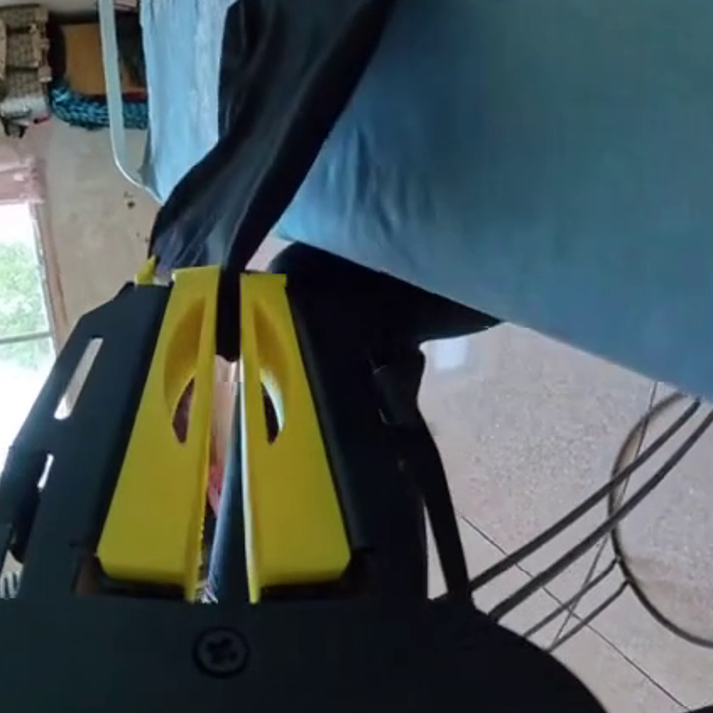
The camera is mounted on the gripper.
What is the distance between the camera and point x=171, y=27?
Roughly 75.3 cm
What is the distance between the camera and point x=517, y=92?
Roughly 21.1 cm
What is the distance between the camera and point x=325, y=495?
Roughly 7.4 cm
